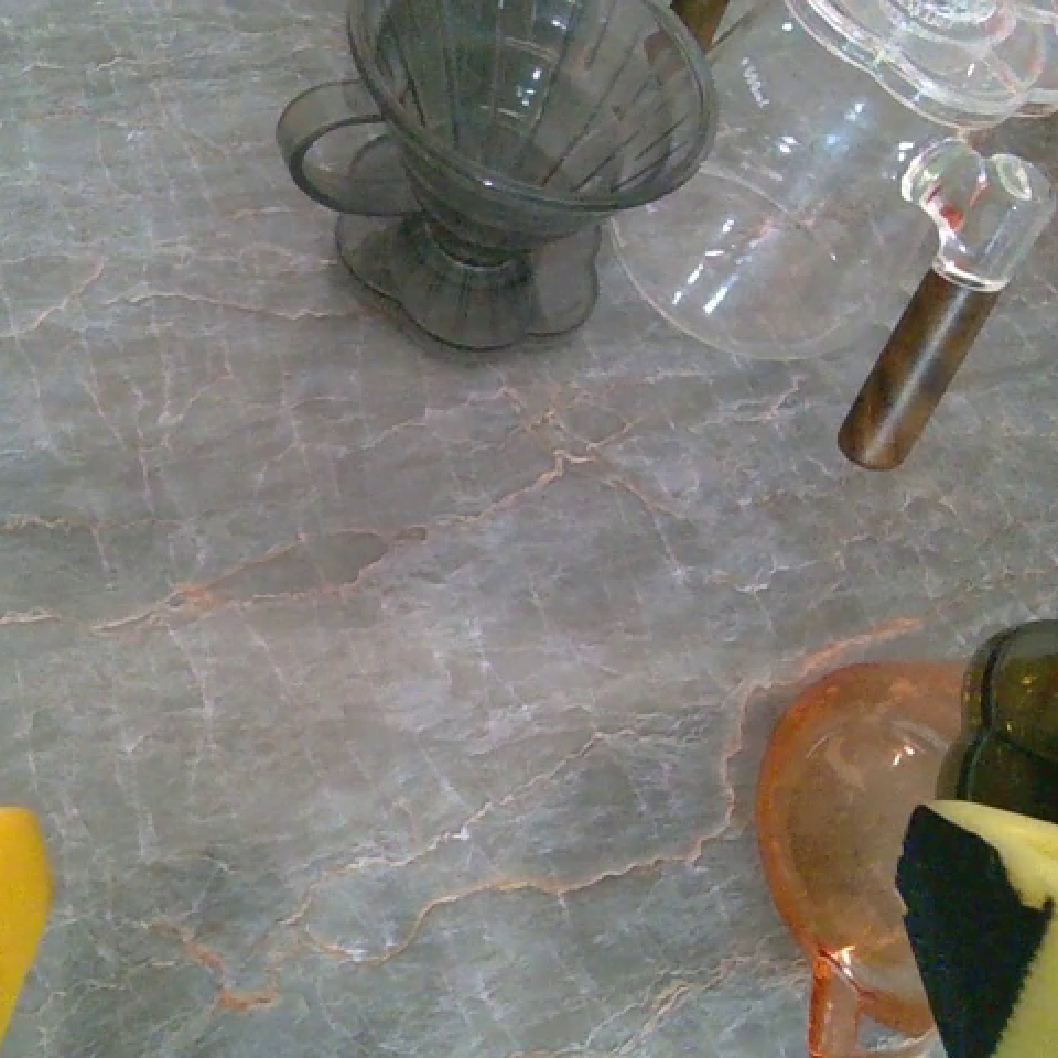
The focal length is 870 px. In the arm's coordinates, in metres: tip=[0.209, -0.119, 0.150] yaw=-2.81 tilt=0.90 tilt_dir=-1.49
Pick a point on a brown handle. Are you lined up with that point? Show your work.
Brown handle: pixel (946, 314)
Where the gripper would land, going straight down: (314, 887)
Offset right in the image ≈ 0.157 m
Offset up in the image ≈ 0.147 m
Image right, in the arm's axes = (cos(yaw), sin(yaw)) = (cos(-2.81), sin(-2.81)) = (-0.946, -0.326)
Image up, in the arm's axes = (-sin(yaw), cos(yaw)) = (0.326, -0.946)
Move = offset right * image right + offset up * image up = 0.157 * (-0.946, -0.326) + 0.147 * (0.326, -0.946) = (-0.101, -0.190) m
New position = tip + move = (0.209, -0.119) + (-0.101, -0.190) = (0.108, -0.309) m
Distance to move = sqrt((-0.101)^2 + (-0.190)^2) = 0.215 m
Lined up (within 0.02 m)? 0.215 >= 0.02, so no
